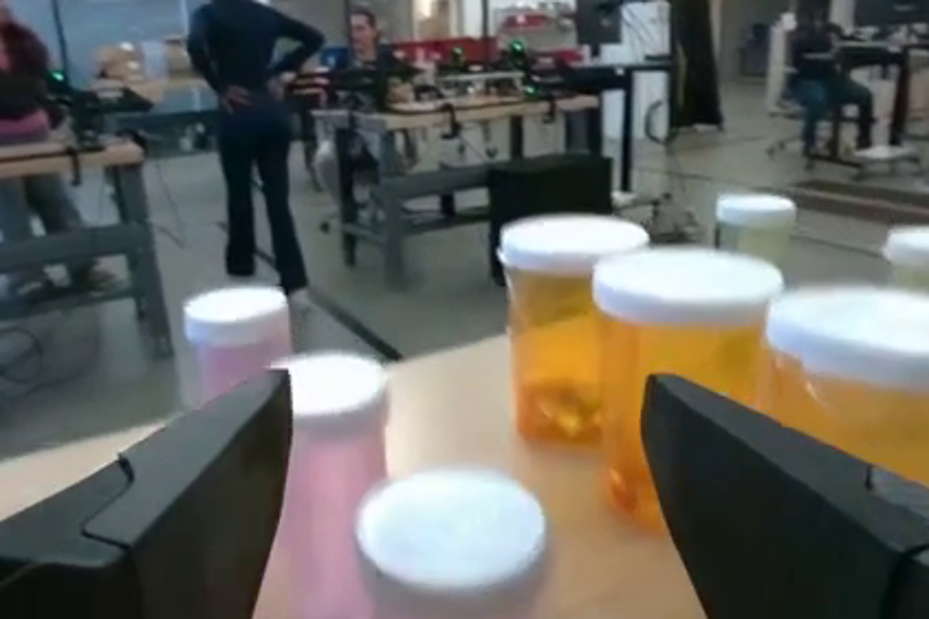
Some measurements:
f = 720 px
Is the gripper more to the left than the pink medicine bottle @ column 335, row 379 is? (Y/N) N
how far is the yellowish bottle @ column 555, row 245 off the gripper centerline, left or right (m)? 0.032 m to the right
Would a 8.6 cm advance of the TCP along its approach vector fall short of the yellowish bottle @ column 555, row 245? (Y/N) Y
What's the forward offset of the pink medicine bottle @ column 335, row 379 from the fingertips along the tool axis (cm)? Around 3.5 cm
